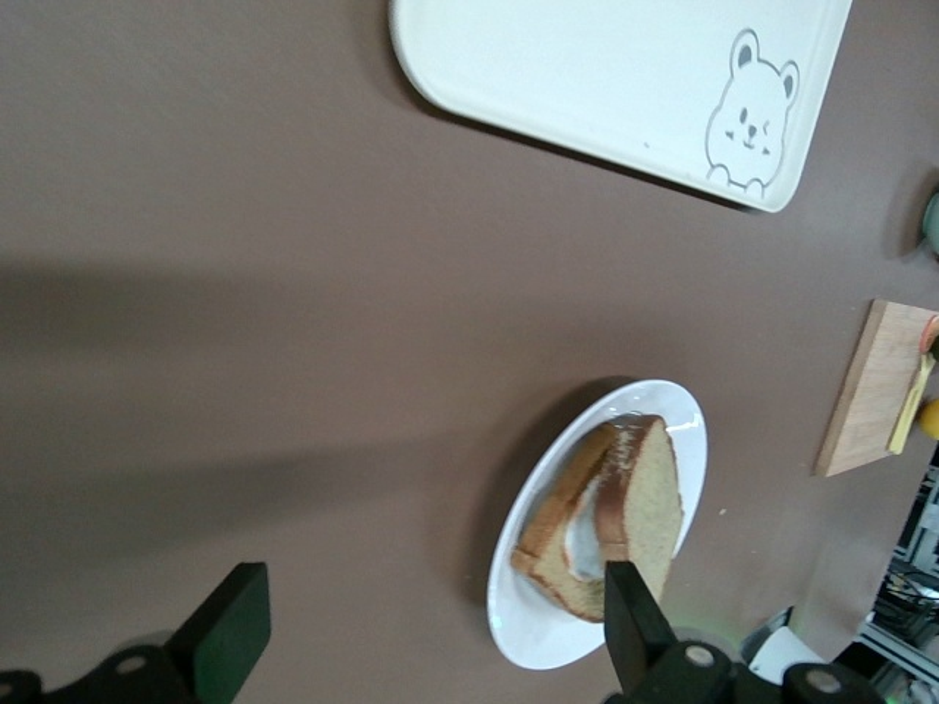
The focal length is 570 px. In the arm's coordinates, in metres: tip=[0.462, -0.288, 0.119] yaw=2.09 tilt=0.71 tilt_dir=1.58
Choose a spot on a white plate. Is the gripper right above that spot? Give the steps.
White plate: pixel (539, 637)
Spot straight below the gripper: (287, 415)
Offset right in the image ≈ 0.140 m
Offset up in the image ≈ -0.218 m
Image right, in the arm's axes = (cos(yaw), sin(yaw)) = (cos(2.09), sin(2.09)) = (-0.496, 0.868)
Image up, in the arm's axes = (-sin(yaw), cos(yaw)) = (-0.868, -0.496)
Move = offset right · image right + offset up · image up = 0.140 · (-0.496, 0.868) + (-0.218) · (-0.868, -0.496) = (0.120, 0.230) m
Goal = tip + move = (0.462, -0.288) + (0.120, 0.230) = (0.582, -0.058) m
Length of the move = √(0.120² + 0.230²) = 0.259 m
Lined up (within 0.02 m)? 0.259 ≥ 0.02, so no
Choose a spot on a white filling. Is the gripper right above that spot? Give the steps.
White filling: pixel (584, 563)
Spot straight below the gripper: (287, 415)
Offset right in the image ≈ 0.166 m
Offset up in the image ≈ -0.156 m
Image right, in the arm's axes = (cos(yaw), sin(yaw)) = (cos(2.09), sin(2.09)) = (-0.496, 0.868)
Image up, in the arm's axes = (-sin(yaw), cos(yaw)) = (-0.868, -0.496)
Move = offset right · image right + offset up · image up = 0.166 · (-0.496, 0.868) + (-0.156) · (-0.868, -0.496) = (0.053, 0.221) m
Goal = tip + move = (0.462, -0.288) + (0.053, 0.221) = (0.515, -0.067) m
Length of the move = √(0.053² + 0.221²) = 0.227 m
Lined up (within 0.02 m)? 0.227 ≥ 0.02, so no
